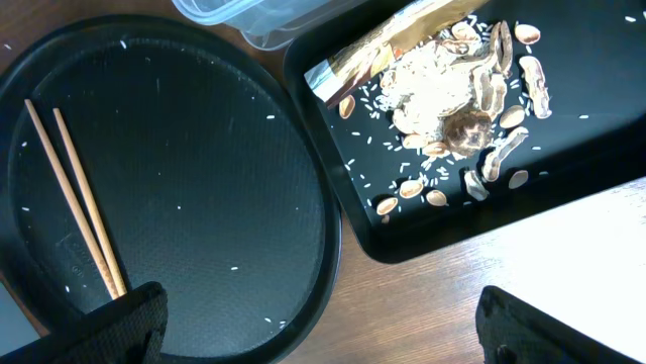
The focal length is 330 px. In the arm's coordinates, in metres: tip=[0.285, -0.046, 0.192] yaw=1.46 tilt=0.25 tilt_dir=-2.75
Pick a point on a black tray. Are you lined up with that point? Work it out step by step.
Black tray: pixel (590, 47)
Going straight down, the gripper lands at: (349, 176)
Error right in the image ≈ 0.176 m
Error up in the image ≈ 0.102 m
Image right, in the arm's axes = (cos(yaw), sin(yaw)) = (cos(1.46), sin(1.46)) = (0.111, 0.994)
Image up, in the arm's axes = (-sin(yaw), cos(yaw)) = (-0.994, 0.111)
Move = error right · image right + error up · image up = 0.176 · (0.111, 0.994) + 0.102 · (-0.994, 0.111) = (-0.082, 0.186) m
Target = tip + move = (0.285, -0.046) + (-0.082, 0.186) = (0.203, 0.140) m
Length of the move = √((-0.082)² + 0.186²) = 0.203 m
Lined up (within 0.02 m)? 0.203 ≥ 0.02, so no
